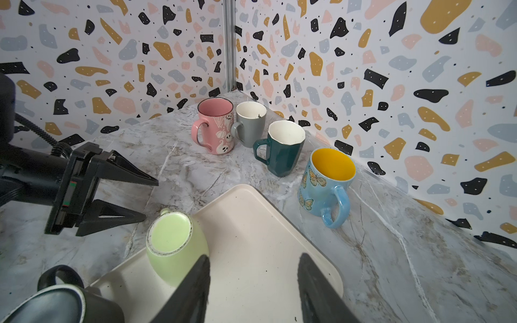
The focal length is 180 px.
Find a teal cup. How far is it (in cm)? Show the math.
Position in the image: (286, 131)
Endpoints: (266, 164), (299, 126)
Apparent size = √((299 − 266)² + (164 − 126)²) = 50 px
Physical size ≈ 11.6 cm
Distance from the camera = focal length × physical size ÷ apparent size = 180 × 11.6 ÷ 50 = 41.8 cm
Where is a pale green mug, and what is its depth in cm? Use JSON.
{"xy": [176, 245], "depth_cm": 23.2}
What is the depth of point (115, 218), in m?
0.26
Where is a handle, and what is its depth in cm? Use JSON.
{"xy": [338, 191], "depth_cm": 31.0}
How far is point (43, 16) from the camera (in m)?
0.40
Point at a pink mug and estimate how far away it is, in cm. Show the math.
Position in the image: (214, 121)
Endpoints: (192, 126), (231, 125)
Apparent size = √((231 − 192)² + (126 − 125)²) = 39 px
Physical size ≈ 9.4 cm
Distance from the camera = focal length × physical size ÷ apparent size = 180 × 9.4 ÷ 39 = 43.4 cm
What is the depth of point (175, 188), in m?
0.42
